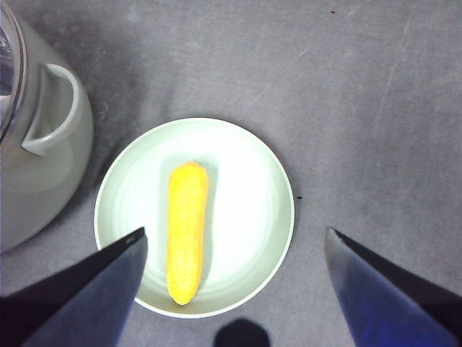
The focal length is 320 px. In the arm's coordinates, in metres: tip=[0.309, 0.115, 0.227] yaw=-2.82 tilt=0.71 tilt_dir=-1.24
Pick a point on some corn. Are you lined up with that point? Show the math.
Corn: pixel (188, 186)
Spot straight below the gripper: (235, 266)
Gap right in the picture ≈ -0.046 m
Gap up in the picture ≈ 0.072 m
Picture right, in the arm's axes = (cos(yaw), sin(yaw)) = (cos(-2.82), sin(-2.82)) = (-0.949, -0.316)
Picture up, in the arm's axes = (-sin(yaw), cos(yaw)) = (0.316, -0.949)
Move = gap right · picture right + gap up · picture up = -0.046 · (-0.949, -0.316) + 0.072 · (0.316, -0.949) = (0.066, -0.054) m
Goal = tip + move = (0.309, 0.115) + (0.066, -0.054) = (0.375, 0.061) m
Length of the move = √(0.066² + (-0.054)²) = 0.085 m
Lined up (within 0.02 m)? 0.085 ≥ 0.02, so no
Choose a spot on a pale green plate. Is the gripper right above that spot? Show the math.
Pale green plate: pixel (249, 220)
Spot straight below the gripper: (235, 266)
Gap right in the picture ≈ 0.015 m
Gap up in the picture ≈ 0.047 m
Picture right, in the arm's axes = (cos(yaw), sin(yaw)) = (cos(-2.82), sin(-2.82)) = (-0.949, -0.316)
Picture up, in the arm's axes = (-sin(yaw), cos(yaw)) = (0.316, -0.949)
Move = gap right · picture right + gap up · picture up = 0.015 · (-0.949, -0.316) + 0.047 · (0.316, -0.949) = (0.001, -0.049) m
Goal = tip + move = (0.309, 0.115) + (0.001, -0.049) = (0.310, 0.066) m
Length of the move = √(0.001² + (-0.049)²) = 0.049 m
Lined up (within 0.02 m)? 0.049 ≥ 0.02, so no
